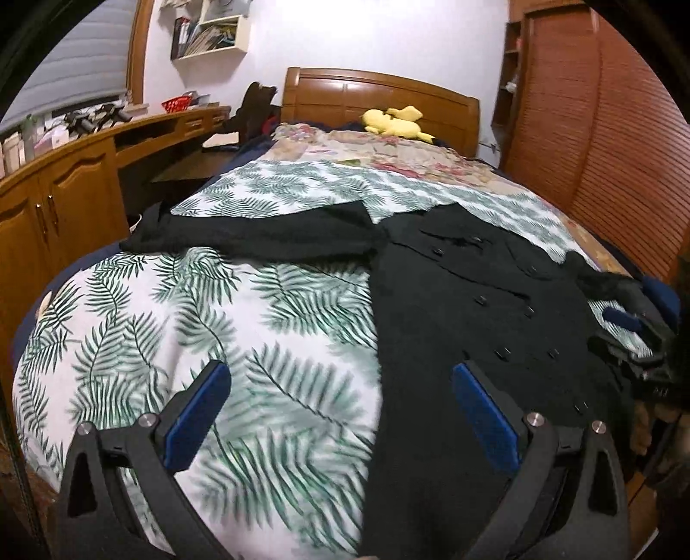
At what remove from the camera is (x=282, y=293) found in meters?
0.314

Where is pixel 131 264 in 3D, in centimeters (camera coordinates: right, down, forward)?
(-33.8, -3.8, 32.4)

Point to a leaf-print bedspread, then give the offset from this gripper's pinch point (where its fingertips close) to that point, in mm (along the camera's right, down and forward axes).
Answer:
(215, 323), offset (-134, 3, 127)

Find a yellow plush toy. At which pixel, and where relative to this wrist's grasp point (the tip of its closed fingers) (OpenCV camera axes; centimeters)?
(396, 122), offset (34.8, -109.3, 130.6)

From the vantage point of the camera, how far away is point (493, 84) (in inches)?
54.31

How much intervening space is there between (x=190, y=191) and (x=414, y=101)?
1557 mm

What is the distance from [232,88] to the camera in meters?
1.440

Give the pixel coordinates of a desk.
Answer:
(65, 194)

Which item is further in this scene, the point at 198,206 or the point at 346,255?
the point at 198,206

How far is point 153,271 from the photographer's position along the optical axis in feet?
1.050

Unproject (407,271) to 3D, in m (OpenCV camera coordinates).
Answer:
(0.088, -0.023, 0.355)

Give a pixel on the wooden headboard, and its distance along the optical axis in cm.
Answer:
(379, 94), 146.7 cm

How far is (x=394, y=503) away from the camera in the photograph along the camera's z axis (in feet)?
0.400

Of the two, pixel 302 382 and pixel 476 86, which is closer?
pixel 302 382

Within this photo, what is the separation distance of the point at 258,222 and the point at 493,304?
0.389 meters

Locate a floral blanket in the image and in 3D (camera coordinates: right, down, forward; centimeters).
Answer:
[388,150], at (25.5, -76.3, 131.6)

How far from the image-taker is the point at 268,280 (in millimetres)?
328

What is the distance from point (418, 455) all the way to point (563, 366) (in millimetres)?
237

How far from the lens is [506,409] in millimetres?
73

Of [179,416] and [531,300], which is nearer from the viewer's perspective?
[179,416]

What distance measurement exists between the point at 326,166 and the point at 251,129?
0.590 meters

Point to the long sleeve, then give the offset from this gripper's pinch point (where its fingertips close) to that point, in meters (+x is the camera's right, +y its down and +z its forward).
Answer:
(258, 232), offset (-0.130, -0.121, 0.264)

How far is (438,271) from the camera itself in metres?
0.380
